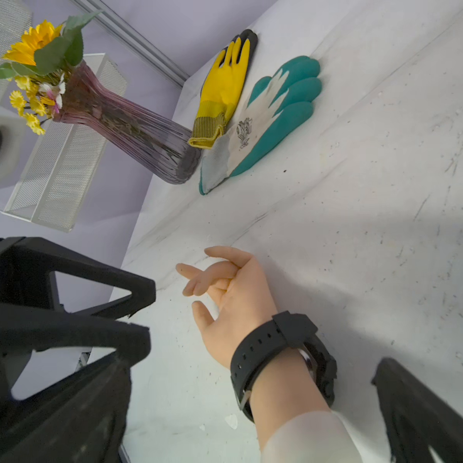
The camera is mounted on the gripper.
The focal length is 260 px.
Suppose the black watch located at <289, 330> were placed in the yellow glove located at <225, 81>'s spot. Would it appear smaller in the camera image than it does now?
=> Yes
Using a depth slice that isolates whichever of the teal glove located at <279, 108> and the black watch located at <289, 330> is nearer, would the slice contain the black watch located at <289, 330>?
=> Yes
